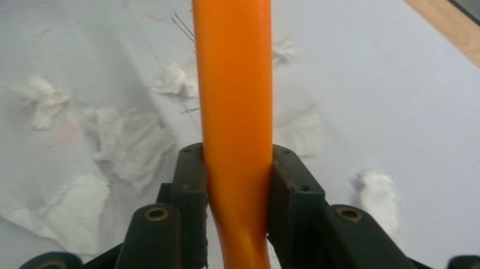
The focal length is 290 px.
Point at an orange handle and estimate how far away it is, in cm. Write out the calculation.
Location: (233, 92)
Opposite edges: (204, 153), (272, 150)
Span in pixels = √((272 − 204)² + (153 − 150)²) = 68 px
Actual span ≈ 2.1 cm
Distance = focal length × actual span ÷ span in pixels = 290 × 2.1 ÷ 68 = 9.0 cm
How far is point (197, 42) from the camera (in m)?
0.083
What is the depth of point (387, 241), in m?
0.061
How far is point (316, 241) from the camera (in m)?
0.077
